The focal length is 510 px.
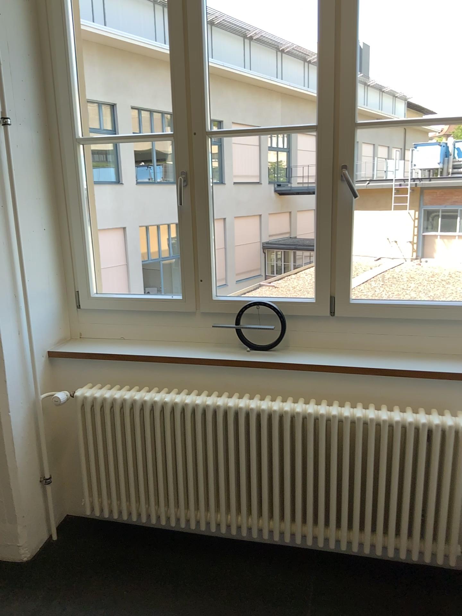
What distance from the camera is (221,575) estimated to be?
2.15 m

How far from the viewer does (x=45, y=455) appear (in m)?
2.38

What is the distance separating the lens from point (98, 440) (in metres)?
2.26

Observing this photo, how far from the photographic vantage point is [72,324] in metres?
2.52

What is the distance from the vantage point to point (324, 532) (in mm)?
2088

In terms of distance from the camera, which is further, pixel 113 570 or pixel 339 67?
pixel 113 570

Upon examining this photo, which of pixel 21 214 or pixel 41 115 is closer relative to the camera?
pixel 21 214

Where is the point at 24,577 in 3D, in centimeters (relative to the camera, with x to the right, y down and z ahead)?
(-87, 117, 217)

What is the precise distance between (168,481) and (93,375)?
59 cm

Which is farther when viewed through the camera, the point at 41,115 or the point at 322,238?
the point at 41,115

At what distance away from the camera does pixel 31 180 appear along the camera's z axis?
218cm

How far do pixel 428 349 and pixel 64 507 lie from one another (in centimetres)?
181

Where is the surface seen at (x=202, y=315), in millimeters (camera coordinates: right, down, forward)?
(-130, 65, 2389)

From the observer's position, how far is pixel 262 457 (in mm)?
2123

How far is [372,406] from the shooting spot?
203 cm

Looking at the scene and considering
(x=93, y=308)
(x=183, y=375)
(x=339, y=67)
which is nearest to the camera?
(x=339, y=67)

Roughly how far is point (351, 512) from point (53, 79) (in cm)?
231

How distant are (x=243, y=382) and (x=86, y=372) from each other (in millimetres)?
754

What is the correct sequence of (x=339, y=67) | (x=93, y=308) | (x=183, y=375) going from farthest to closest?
(x=93, y=308) > (x=183, y=375) > (x=339, y=67)

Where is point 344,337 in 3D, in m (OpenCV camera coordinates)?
(0.50, 0.16, 2.26)

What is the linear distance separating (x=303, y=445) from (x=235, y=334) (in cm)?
59

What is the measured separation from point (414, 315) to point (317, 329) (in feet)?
1.34

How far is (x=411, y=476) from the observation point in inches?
76.5
